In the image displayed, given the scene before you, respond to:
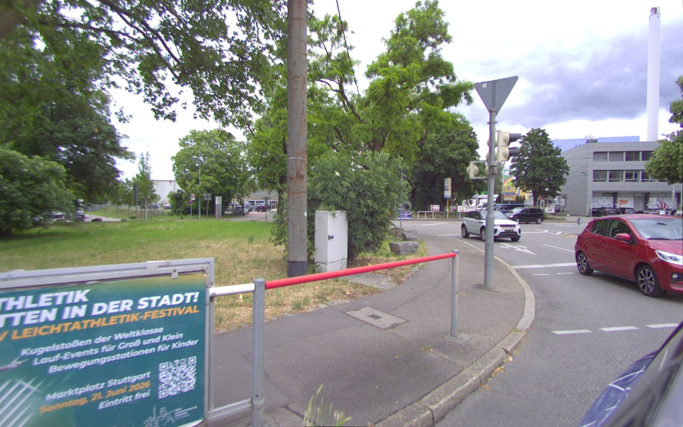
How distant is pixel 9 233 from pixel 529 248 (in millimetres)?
23340

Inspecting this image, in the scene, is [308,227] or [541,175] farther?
[541,175]

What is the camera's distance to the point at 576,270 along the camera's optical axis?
9.18 meters

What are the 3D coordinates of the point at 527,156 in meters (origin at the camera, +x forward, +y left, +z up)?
(48.94, -26.33, 7.07)

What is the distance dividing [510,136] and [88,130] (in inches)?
1075

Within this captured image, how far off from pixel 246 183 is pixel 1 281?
22.4m

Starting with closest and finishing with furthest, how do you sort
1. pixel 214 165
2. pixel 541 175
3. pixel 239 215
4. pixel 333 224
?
pixel 333 224, pixel 541 175, pixel 214 165, pixel 239 215

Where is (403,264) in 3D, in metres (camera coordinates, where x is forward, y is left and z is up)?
(8.55, -1.60, -1.27)

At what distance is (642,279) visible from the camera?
673 centimetres

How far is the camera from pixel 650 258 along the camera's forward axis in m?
6.46

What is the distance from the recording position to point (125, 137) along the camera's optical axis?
3177 centimetres

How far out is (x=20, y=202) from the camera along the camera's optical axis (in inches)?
601

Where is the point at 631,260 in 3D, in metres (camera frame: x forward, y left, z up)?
(7.07, -5.89, -0.98)

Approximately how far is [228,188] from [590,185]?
6112 cm

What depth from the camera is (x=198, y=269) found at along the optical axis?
7541 millimetres

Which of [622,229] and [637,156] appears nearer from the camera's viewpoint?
[622,229]

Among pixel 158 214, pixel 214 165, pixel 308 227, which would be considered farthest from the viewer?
pixel 158 214

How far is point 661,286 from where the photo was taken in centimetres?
623

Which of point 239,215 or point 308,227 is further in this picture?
point 239,215

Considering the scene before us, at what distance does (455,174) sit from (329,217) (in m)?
42.5

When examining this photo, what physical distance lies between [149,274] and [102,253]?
497cm

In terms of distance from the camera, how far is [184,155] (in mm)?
52457

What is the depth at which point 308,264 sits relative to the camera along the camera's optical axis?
7.27m
